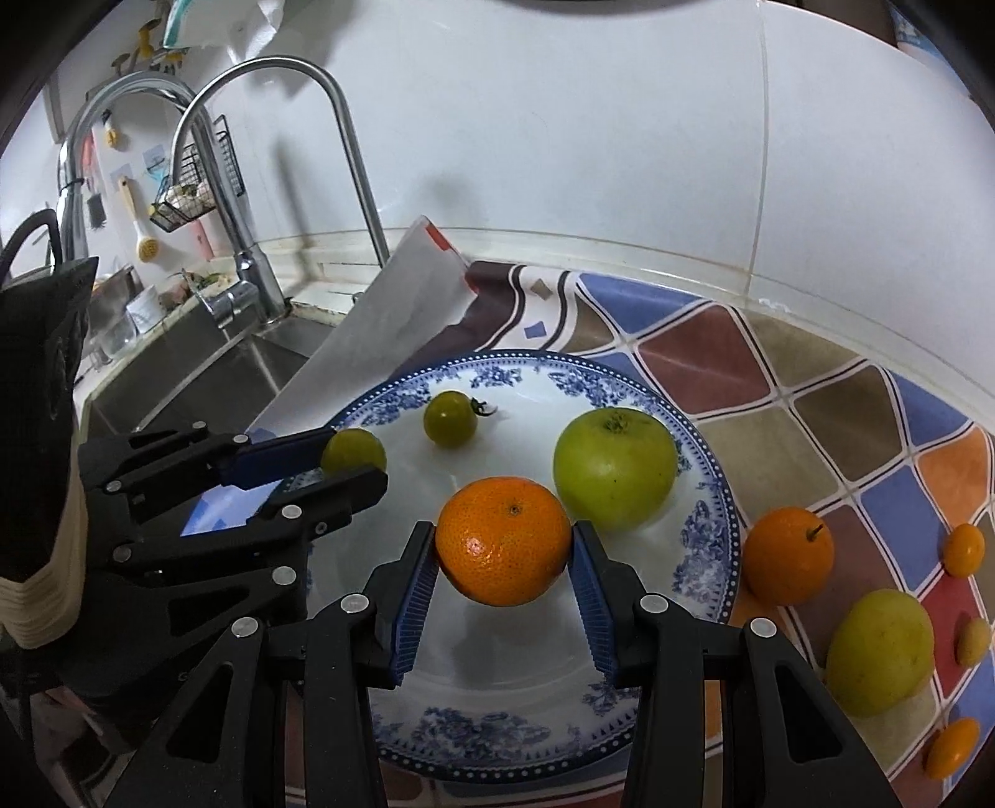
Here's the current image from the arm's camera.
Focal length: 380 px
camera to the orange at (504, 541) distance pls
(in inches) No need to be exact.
roughly 4 in
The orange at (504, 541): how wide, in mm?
roughly 39 mm
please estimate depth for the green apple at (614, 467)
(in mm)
roughly 131 mm
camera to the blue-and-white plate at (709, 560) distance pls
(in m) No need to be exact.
roughly 0.13 m
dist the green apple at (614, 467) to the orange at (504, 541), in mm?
roughly 53 mm
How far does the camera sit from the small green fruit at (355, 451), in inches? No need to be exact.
roughly 6 in
